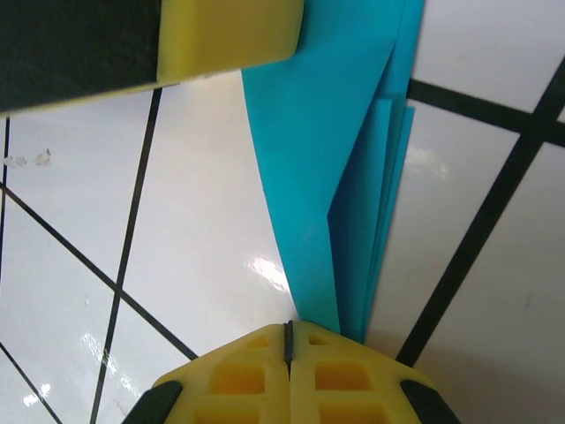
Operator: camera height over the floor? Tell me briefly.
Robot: It's 79mm up.
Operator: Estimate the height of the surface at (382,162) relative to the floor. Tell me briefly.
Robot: It's 0mm up.
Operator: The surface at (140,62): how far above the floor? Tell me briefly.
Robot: Its height is 43mm.
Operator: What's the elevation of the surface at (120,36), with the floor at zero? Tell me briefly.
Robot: It's 45mm up.
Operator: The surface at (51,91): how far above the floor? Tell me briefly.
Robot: Its height is 52mm.
